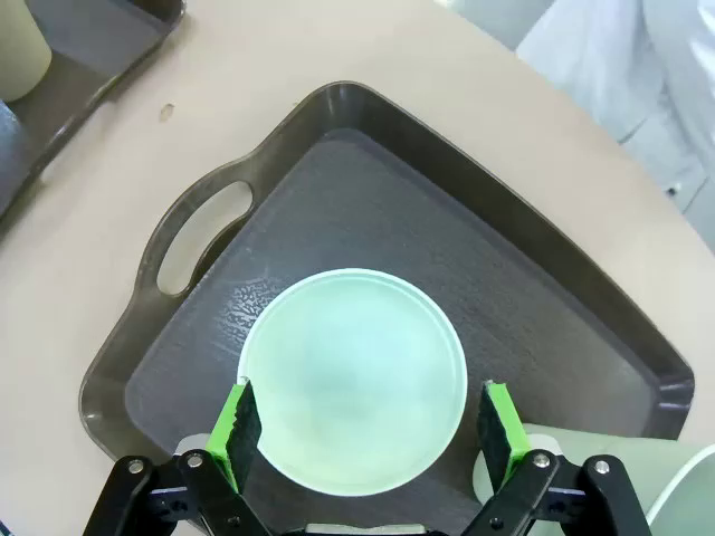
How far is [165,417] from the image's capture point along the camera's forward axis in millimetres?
222

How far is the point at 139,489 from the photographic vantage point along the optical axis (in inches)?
3.04

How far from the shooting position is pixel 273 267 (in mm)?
247

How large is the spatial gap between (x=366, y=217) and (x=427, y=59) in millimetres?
146

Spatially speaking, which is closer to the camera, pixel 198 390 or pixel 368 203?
pixel 198 390

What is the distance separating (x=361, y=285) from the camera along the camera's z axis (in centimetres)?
19.9

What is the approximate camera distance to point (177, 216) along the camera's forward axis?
0.216 meters

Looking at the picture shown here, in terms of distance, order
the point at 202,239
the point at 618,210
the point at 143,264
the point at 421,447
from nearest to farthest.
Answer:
the point at 421,447
the point at 143,264
the point at 202,239
the point at 618,210

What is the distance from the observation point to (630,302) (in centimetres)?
25.2

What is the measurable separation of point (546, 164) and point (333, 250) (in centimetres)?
18.1

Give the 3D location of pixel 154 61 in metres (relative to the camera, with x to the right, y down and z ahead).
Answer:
(-0.163, -0.169, 0.258)

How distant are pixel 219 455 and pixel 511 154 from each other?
0.278m

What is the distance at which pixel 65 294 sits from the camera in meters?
0.225

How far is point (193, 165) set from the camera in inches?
9.86

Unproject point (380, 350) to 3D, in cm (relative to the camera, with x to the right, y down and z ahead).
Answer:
(0.9, 3.6, 20.1)

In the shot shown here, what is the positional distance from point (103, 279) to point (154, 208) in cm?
5.9

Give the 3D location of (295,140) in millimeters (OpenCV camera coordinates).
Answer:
(-43, -88, 249)

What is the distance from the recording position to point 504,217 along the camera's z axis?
26.2cm

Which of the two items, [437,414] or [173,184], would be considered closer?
[437,414]

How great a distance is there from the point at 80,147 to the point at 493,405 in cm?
31.1

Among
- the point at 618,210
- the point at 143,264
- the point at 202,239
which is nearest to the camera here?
the point at 143,264

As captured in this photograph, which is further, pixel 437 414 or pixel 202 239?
pixel 202 239

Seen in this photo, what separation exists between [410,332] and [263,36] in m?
0.250
